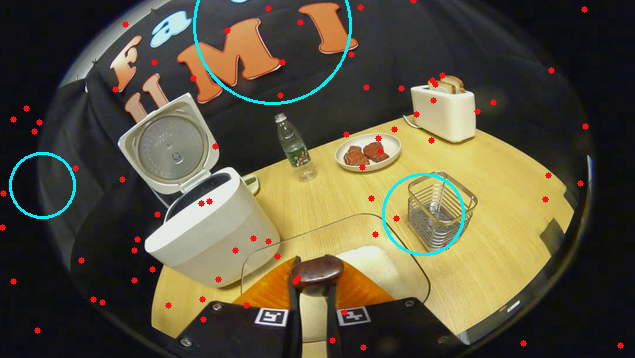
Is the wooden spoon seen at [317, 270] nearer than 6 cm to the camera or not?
No.

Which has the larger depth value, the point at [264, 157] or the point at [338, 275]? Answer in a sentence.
Of the point at [264, 157] and the point at [338, 275], the one sitting further away is the point at [264, 157].

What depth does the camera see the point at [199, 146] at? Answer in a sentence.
Measured from the camera, the point at [199, 146] is 41.3 cm away.

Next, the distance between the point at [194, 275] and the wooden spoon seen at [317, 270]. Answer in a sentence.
Going straight from the point at [194, 275] to the wooden spoon seen at [317, 270] covers 28.8 cm.

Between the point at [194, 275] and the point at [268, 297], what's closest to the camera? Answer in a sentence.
Of the point at [194, 275] and the point at [268, 297], the one in front from the camera's view is the point at [268, 297].

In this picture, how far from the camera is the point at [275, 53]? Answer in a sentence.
The estimated depth of the point at [275, 53] from the camera is 51.9 cm.

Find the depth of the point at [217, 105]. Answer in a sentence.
From the viewpoint of this photo, the point at [217, 105] is 60.0 cm away.

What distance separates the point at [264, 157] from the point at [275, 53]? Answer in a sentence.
The Euclidean distance from the point at [264, 157] to the point at [275, 53] measures 49.2 cm.

